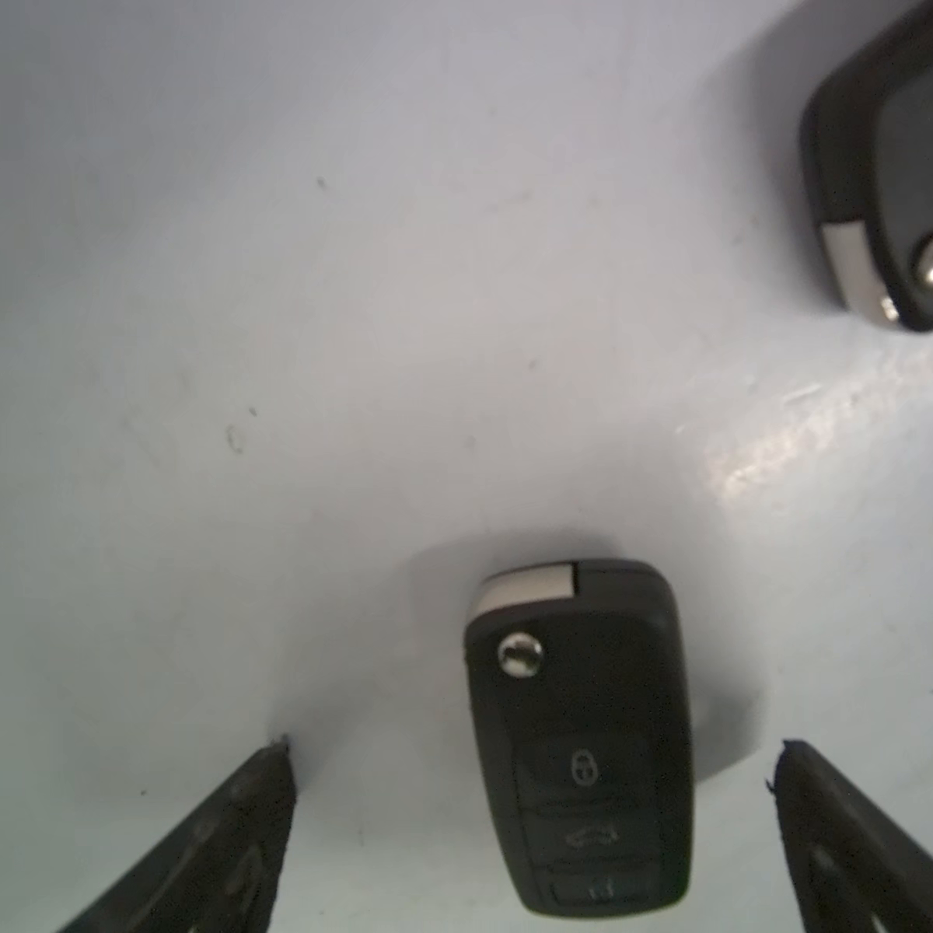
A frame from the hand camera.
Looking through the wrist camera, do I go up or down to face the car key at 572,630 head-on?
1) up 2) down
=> 1
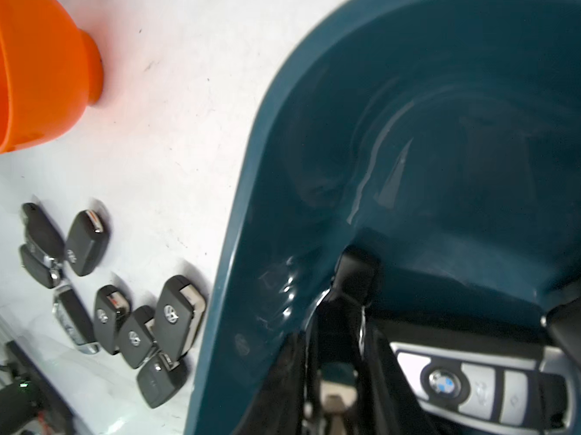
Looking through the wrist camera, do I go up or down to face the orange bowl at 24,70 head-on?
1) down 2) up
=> 2
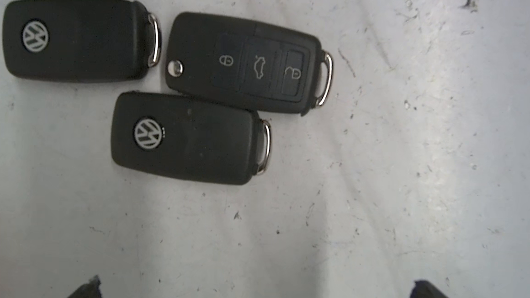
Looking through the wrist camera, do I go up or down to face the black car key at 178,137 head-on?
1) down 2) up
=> 2
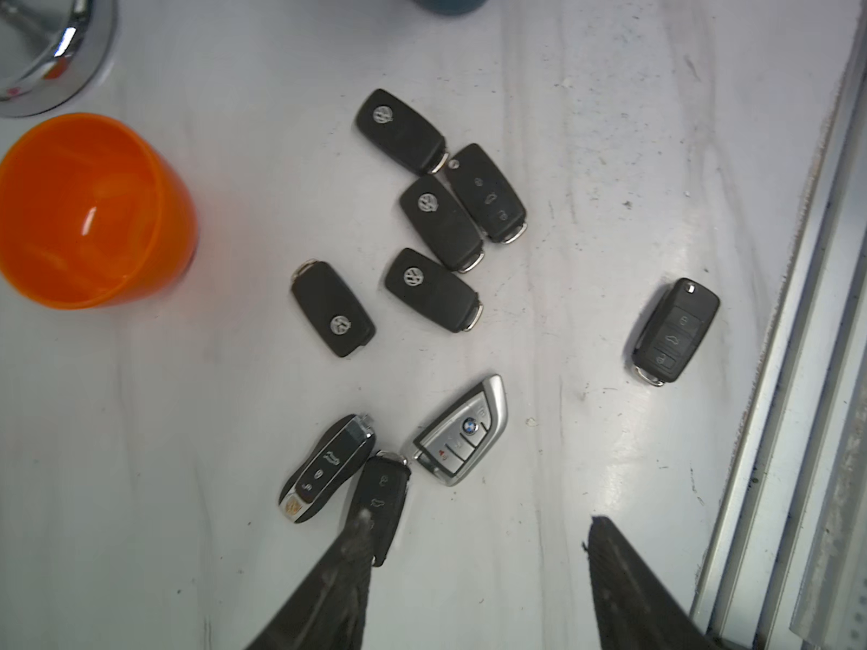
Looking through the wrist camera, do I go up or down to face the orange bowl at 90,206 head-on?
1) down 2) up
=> 2
